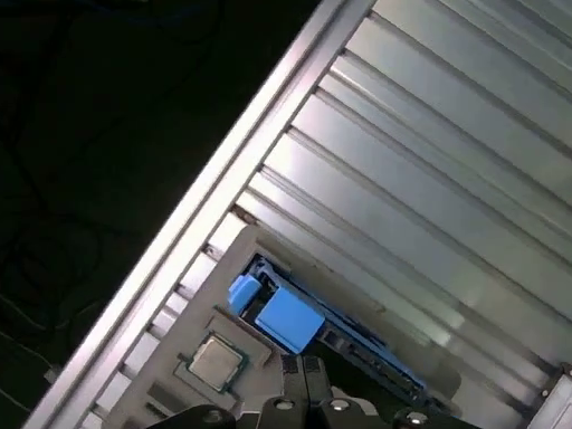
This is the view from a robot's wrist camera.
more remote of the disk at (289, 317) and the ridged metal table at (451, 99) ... the ridged metal table
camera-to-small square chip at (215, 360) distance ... 34.1 centimeters
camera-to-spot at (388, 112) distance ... 37.3 centimeters
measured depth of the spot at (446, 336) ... 37.1 centimeters
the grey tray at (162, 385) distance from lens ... 34.7 centimeters
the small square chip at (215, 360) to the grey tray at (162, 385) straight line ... 4.9 centimeters
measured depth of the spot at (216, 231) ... 36.3 centimeters
